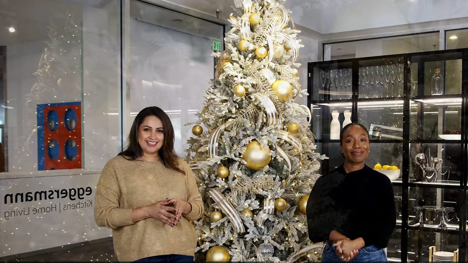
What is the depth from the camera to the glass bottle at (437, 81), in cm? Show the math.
Edge pixels: (437, 66), (437, 95)
Real span across the line of sight ≈ 15.7 cm
Span in the image = 95 − 66 = 29 px
Focal length ≈ 430 px
Depth = focal length × real span / span in the image = 430 × 15.7 / 29 = 232.8 cm
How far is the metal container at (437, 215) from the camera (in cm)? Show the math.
Edge pixels: (415, 212), (454, 215)
Real span across the line of sight ≈ 22.7 cm
Span in the image = √((454 − 415)² + (215 − 212)²) = 39 px
Depth = focal length × real span / span in the image = 430 × 22.7 / 39 = 250.3 cm
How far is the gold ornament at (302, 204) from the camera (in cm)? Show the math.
Edge pixels: (307, 194), (304, 215)
Real span across the line of sight ≈ 11.6 cm
Span in the image = √((307 − 304)² + (215 − 194)²) = 21 px
Depth = focal length × real span / span in the image = 430 × 11.6 / 21 = 237.5 cm
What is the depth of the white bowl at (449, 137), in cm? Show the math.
Edge pixels: (438, 136), (461, 136)
Real span across the line of sight ≈ 12.4 cm
Span in the image = 461 − 438 = 23 px
Depth = focal length × real span / span in the image = 430 × 12.4 / 23 = 231.8 cm
